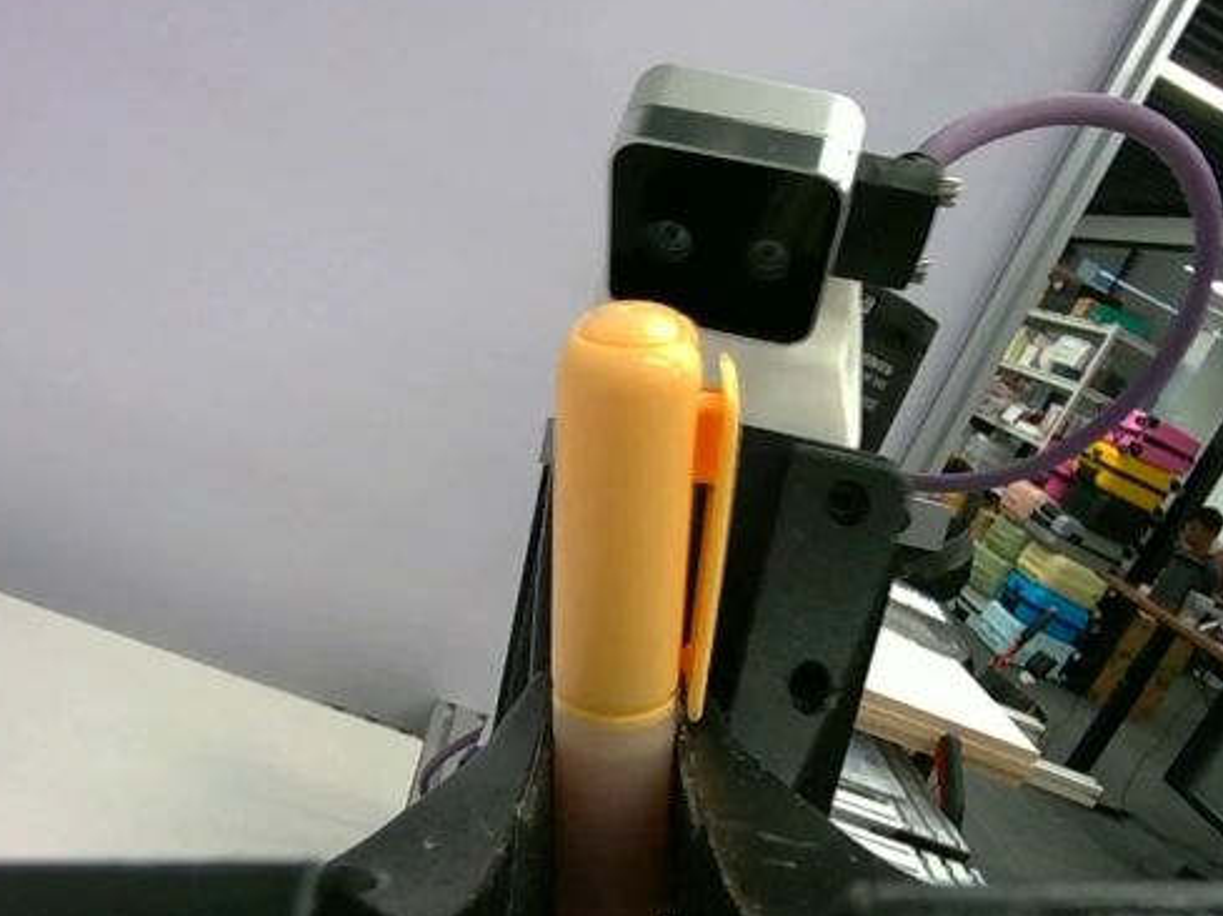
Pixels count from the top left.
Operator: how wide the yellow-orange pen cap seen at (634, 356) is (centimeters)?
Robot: 1.3
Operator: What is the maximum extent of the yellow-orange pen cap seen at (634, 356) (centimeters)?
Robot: 4.2
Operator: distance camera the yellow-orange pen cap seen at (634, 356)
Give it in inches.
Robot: 3.4
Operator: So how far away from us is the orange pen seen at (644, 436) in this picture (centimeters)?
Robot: 8.9
